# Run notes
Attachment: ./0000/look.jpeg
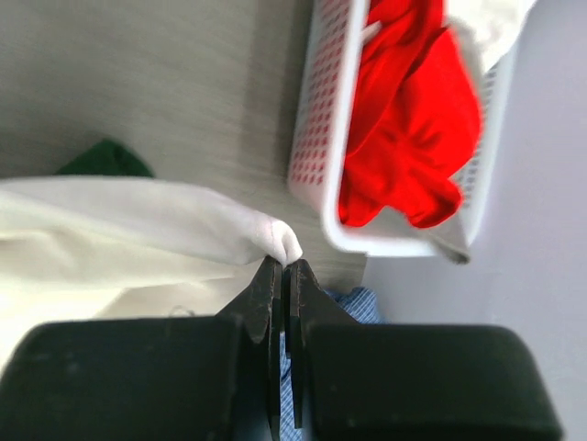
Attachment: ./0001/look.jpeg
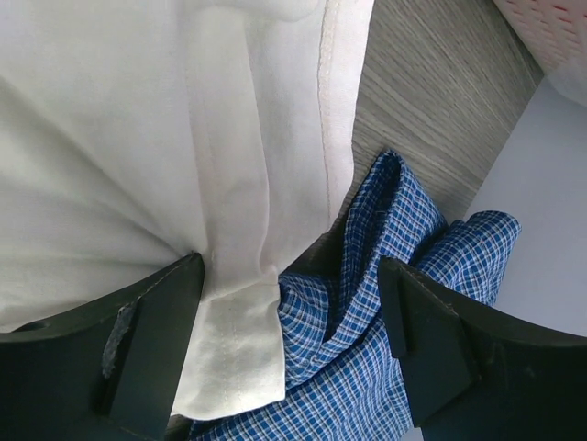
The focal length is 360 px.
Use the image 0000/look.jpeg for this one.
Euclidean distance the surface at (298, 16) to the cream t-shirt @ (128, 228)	28.5cm
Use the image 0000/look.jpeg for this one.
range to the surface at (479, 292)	42.6cm
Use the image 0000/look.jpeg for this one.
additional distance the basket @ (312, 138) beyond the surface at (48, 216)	15.6cm
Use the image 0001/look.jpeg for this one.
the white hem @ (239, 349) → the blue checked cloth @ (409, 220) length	11.8cm
